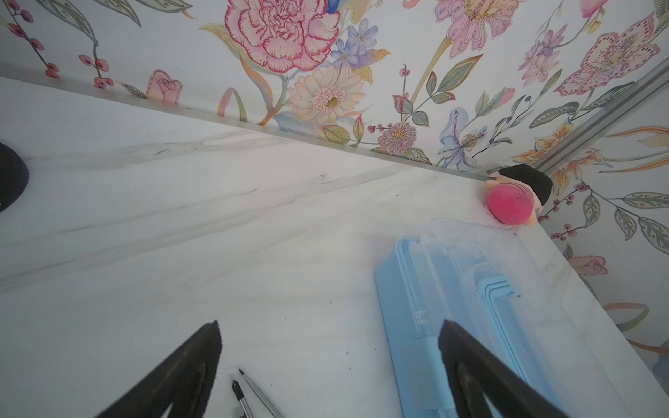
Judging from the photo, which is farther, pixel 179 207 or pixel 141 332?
pixel 179 207

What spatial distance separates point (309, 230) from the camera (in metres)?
0.337

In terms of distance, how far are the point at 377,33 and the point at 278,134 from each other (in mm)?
232

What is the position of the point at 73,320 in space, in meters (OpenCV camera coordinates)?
(-0.217, 0.093, 0.197)

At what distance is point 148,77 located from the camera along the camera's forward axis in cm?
37.1

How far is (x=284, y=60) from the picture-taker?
380mm

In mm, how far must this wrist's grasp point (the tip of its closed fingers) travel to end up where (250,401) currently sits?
176

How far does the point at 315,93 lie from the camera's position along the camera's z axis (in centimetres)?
42.9

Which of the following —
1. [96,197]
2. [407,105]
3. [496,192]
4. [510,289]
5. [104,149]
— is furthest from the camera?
[496,192]

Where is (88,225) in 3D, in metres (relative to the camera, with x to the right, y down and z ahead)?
(-0.250, 0.022, 0.241)

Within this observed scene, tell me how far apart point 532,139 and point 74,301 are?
0.877 m

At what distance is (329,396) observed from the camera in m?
0.231

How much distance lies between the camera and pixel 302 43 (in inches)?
14.39

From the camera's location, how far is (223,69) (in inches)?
14.86

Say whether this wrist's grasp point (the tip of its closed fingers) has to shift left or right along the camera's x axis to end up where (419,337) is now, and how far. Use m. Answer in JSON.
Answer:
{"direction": "right", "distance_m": 0.085}

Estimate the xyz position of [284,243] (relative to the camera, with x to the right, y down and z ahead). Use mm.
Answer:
(-62, 50, 311)

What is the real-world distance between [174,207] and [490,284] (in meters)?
0.355

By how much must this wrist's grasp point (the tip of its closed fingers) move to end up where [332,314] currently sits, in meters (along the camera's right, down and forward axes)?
(0.002, 0.072, 0.185)

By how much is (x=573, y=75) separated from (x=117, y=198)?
0.810m

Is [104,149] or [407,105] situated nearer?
[104,149]

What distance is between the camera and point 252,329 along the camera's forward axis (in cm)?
24.1

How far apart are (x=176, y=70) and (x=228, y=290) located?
333 millimetres

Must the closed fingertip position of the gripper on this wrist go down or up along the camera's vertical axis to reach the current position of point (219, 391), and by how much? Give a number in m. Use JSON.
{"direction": "down", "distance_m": 0.103}

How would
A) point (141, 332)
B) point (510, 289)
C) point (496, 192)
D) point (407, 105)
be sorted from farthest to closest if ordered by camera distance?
point (496, 192) > point (407, 105) > point (510, 289) > point (141, 332)

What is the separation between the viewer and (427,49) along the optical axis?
0.401m

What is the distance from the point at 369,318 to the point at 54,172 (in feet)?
1.286

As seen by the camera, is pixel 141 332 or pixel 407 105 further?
pixel 407 105
